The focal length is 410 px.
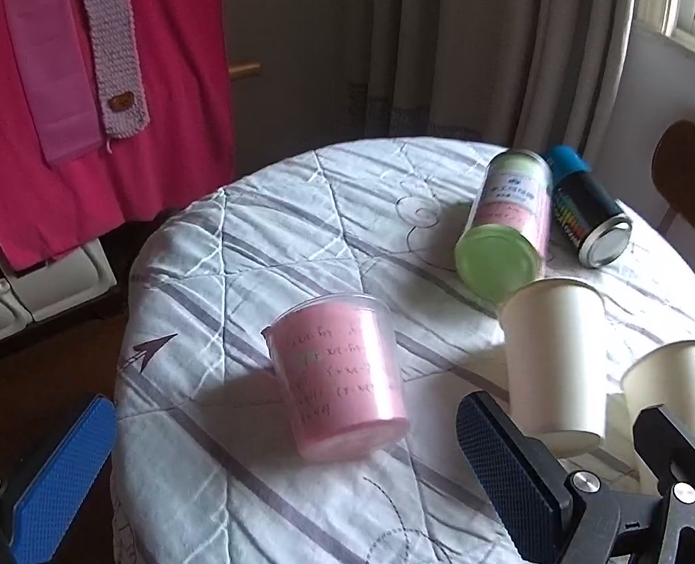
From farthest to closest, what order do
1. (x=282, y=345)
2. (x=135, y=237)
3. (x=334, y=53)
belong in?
(x=334, y=53) > (x=135, y=237) > (x=282, y=345)

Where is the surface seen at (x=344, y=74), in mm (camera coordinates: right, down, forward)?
(9, -751, 1365)

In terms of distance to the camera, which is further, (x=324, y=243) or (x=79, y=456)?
(x=324, y=243)

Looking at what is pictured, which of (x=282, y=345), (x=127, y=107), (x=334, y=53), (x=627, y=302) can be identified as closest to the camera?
(x=282, y=345)

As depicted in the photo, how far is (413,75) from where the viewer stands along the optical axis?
1.074 meters

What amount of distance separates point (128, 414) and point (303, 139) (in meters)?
1.371

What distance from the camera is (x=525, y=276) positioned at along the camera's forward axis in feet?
0.885

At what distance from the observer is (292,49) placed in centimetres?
119.7

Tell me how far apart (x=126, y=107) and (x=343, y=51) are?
840 mm

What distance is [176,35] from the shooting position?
757mm

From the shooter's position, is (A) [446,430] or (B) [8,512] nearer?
(B) [8,512]

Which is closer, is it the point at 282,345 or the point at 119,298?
the point at 282,345

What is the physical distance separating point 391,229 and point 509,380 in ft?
0.546

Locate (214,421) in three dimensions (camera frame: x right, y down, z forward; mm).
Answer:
(-72, 78, 211)

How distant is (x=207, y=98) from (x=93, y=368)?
0.803 m

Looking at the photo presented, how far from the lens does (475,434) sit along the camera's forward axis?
0.103 m

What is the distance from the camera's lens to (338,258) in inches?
12.30

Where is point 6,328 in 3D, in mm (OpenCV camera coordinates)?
(-962, 139, 873)

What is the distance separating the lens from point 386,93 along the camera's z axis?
1182mm

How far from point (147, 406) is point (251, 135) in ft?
4.133

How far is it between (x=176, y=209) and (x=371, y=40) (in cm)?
76.3

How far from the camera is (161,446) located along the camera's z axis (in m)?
0.196

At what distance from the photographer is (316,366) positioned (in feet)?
0.611
